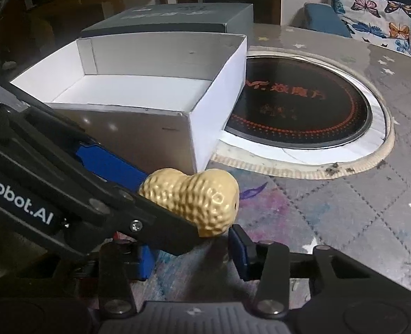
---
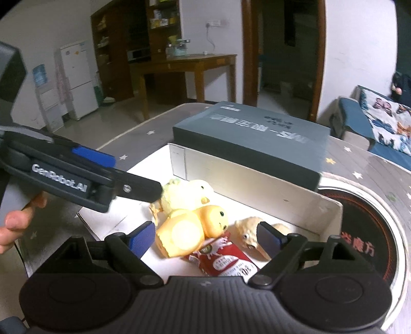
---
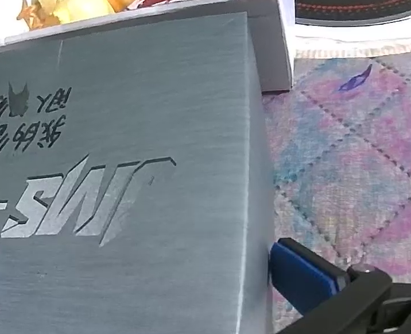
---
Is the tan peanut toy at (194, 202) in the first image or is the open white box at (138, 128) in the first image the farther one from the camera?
The open white box.

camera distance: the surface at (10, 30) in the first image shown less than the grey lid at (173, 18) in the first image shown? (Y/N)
N.

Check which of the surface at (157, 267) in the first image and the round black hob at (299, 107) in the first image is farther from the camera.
The round black hob at (299, 107) in the first image.

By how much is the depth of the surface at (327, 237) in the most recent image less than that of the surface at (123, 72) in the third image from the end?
17.0 cm.

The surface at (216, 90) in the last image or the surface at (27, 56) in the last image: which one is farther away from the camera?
The surface at (27, 56) in the last image.

